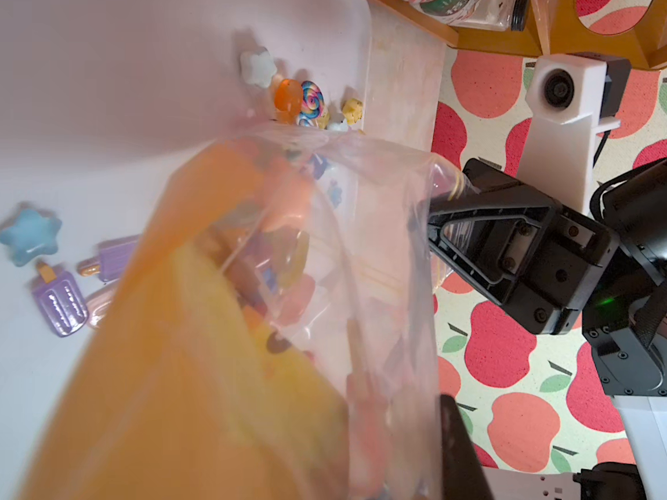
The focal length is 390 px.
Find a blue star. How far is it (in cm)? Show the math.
Pixel: (26, 236)
Edges: (18, 215), (45, 254)
Apparent size = sqrt((45 - 18)^2 + (254 - 215)^2) = 47 px
Real size ≈ 1.8 cm
Distance = focal length * real size / apparent size = 390 * 1.8 / 47 = 14.9 cm
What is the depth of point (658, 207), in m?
0.240
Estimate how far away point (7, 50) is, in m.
0.137
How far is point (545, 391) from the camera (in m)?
0.781
